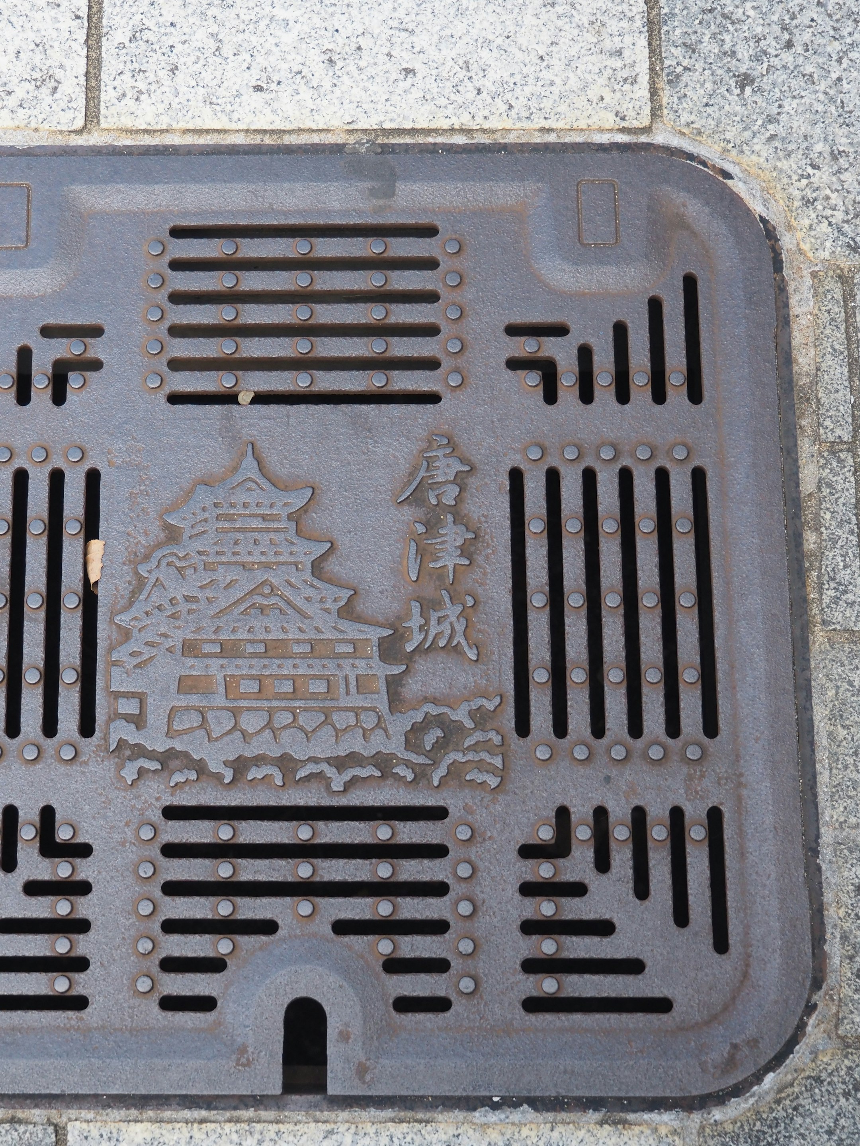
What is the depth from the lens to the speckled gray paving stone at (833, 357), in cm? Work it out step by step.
Opposite edges: (831, 273), (837, 441)
Physical span across the line of sight ~ 8.9 cm
Span in the image = sqrt((837 - 831)**2 + (441 - 273)**2) = 168 px
Focal length ~ 1360 px
Depth = focal length * physical span / span in the image = 1360 * 8.9 / 168 = 72.0 cm
